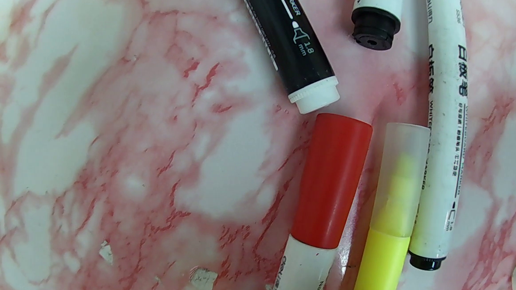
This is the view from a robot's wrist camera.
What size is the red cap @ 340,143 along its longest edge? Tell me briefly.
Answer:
About 3.8 cm.
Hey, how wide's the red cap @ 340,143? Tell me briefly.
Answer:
1.6 cm or so.
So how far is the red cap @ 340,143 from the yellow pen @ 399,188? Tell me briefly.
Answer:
roughly 2.5 cm
